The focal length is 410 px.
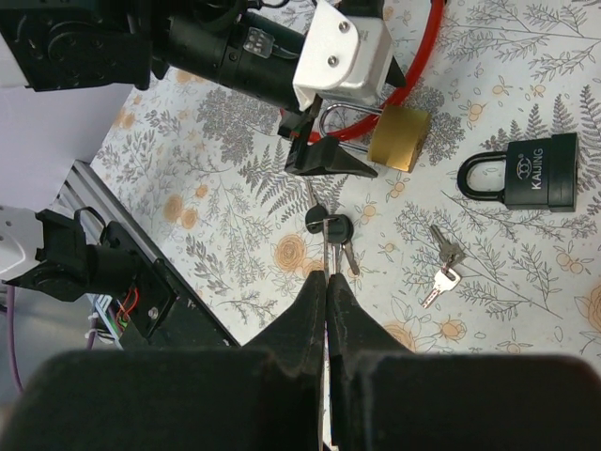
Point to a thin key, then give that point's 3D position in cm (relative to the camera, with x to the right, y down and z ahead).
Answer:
(329, 253), at (2.9, 2.7, 40.2)

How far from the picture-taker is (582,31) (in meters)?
0.32

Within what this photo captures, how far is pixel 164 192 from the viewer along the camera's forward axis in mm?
585

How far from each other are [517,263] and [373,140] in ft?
0.54

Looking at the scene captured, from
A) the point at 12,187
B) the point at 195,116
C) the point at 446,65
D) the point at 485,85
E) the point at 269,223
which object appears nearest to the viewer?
the point at 485,85

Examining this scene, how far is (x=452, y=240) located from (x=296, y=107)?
0.17 m

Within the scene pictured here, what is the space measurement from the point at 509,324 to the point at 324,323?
10.20 inches

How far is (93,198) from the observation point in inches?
27.17

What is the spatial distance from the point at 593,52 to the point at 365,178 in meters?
0.21

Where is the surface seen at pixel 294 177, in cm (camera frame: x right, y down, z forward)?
(-0.6, -5.4, 45.4)

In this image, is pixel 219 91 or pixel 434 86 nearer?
pixel 434 86

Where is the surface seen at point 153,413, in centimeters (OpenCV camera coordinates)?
(-1.1, 1.5, 3.2)

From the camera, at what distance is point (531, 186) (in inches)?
11.34

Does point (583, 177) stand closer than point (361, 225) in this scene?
Yes

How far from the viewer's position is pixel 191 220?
538mm

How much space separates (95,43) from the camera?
250 millimetres

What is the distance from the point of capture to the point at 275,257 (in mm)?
442

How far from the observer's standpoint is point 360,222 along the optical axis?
1.290 ft
